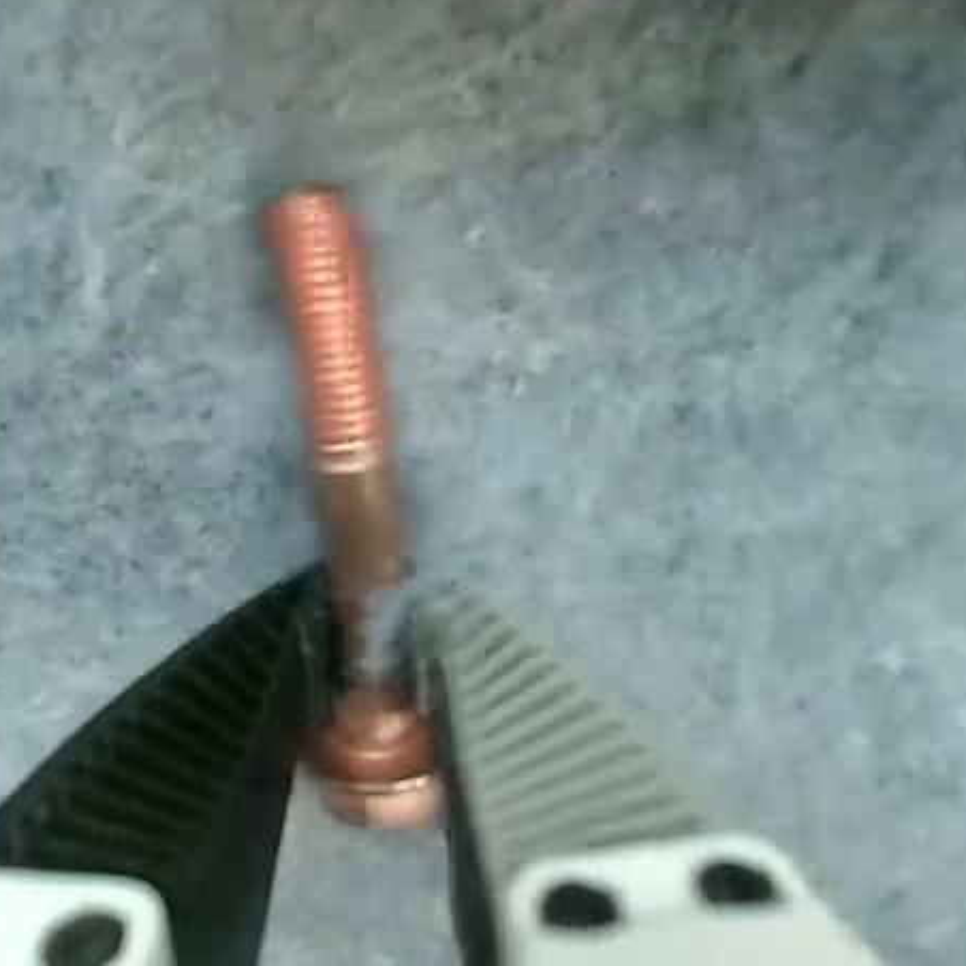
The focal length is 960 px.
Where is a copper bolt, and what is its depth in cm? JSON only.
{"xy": [375, 753], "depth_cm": 12.2}
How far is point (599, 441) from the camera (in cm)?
11.5
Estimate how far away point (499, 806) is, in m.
0.087
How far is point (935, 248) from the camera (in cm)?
10.6
